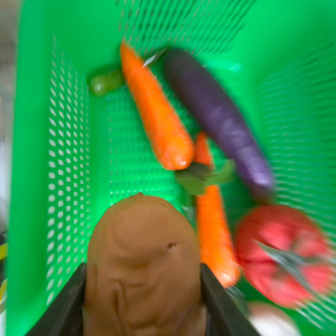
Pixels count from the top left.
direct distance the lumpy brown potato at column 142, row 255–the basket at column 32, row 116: 10.9 centimeters.
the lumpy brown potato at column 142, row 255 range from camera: 6.8 centimeters.
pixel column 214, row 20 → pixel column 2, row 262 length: 30.4 centimeters.
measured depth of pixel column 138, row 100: 19.1 centimeters.
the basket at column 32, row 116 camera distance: 11.2 centimeters.
